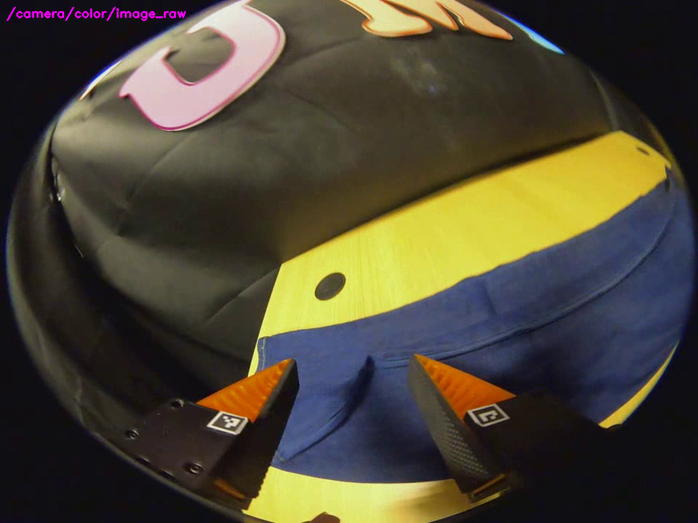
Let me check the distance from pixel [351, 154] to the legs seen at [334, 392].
About 32.2cm
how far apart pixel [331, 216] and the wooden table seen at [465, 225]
About 20.9cm
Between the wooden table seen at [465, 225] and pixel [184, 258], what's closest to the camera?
The wooden table seen at [465, 225]
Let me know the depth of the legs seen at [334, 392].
About 19.2cm
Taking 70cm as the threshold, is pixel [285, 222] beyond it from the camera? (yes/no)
No
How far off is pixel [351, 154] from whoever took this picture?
About 28.4cm
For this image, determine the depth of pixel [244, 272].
About 44.4cm
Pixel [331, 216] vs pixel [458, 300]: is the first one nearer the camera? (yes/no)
No
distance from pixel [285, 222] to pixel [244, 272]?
About 16.6cm
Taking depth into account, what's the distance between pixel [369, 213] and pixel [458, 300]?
About 22.8cm
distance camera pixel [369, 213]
About 37.4cm
